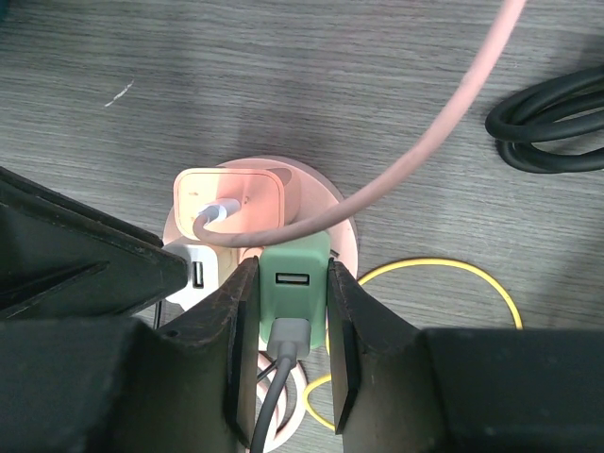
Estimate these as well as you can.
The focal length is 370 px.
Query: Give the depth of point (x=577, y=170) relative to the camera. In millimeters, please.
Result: Estimated at 145 millimeters.
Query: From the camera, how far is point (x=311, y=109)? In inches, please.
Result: Roughly 7.5 inches from the viewpoint.
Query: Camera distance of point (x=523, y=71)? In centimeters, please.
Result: Looks like 17.1 centimeters.
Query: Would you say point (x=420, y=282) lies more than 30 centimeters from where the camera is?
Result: no
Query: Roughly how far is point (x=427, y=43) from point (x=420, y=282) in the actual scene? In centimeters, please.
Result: About 12.2 centimeters.
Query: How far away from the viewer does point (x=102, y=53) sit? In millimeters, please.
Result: Roughly 203 millimeters.
